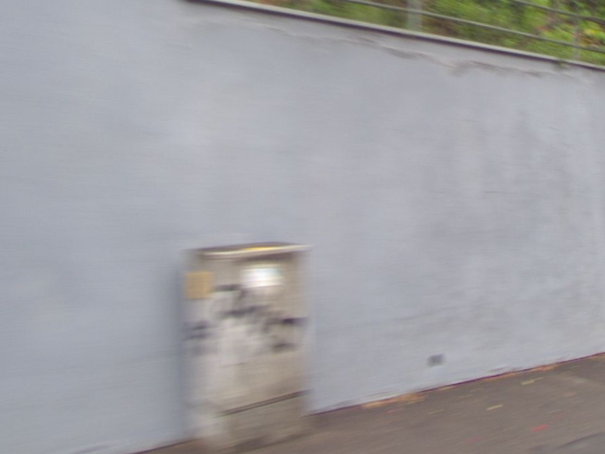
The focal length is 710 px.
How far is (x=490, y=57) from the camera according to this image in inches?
236

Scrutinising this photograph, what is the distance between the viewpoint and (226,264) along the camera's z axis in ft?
12.8

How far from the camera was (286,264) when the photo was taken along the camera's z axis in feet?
13.6

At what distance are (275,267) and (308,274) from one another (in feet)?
2.08

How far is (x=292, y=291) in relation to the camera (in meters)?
4.17

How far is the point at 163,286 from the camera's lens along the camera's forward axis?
4.13m

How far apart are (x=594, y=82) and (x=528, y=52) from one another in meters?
1.06

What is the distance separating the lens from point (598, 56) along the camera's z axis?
7.85m

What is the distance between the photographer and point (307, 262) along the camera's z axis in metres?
4.70

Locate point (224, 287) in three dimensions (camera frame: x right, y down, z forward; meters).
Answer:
(-0.42, 0.32, 3.93)

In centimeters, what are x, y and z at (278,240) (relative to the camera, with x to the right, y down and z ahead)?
(-15, 8, 453)

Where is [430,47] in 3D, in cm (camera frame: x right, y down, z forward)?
(101, -137, 551)

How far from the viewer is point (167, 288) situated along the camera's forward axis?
415 centimetres

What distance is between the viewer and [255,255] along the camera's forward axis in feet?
13.2

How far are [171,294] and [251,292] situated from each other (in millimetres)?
508
